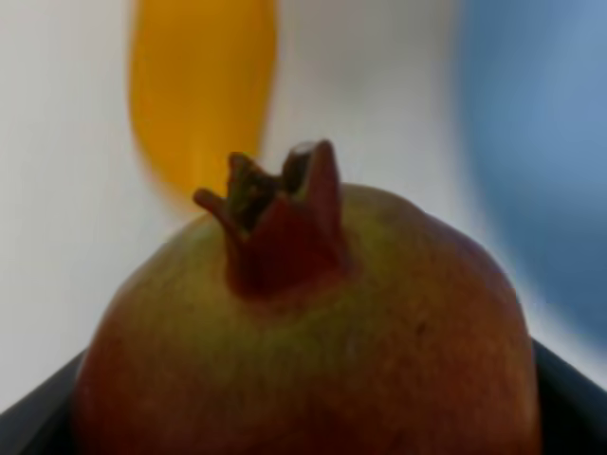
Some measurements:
Operator: Depth of the blurred mango near (203, 85) from the viewer? Use a full sentence.
Robot: The distance between the lens and the blurred mango near (203, 85) is 9.9 inches.
Operator: Quick one: depth of the point at (230, 142)? Use a full sentence.
Robot: The point at (230, 142) has a depth from the camera of 10.1 inches.
Operator: How far is the point at (92, 359) from where the picture was taken? Use a full sentence.
Robot: The point at (92, 359) lies at roughly 3.5 inches from the camera.
Operator: Is the point at (63, 283) less than 25 inches out from the lens?
Robot: yes
Operator: Depth of the point at (250, 124) from the viewer? Use a full sentence.
Robot: Along the camera's viewing axis, the point at (250, 124) is 10.2 inches out.
Operator: How far is it from the point at (72, 335) over to the blurred mango near (203, 85)? Use a full sentence.
Robot: The estimated distance from the blurred mango near (203, 85) to the point at (72, 335) is 5.6 inches.
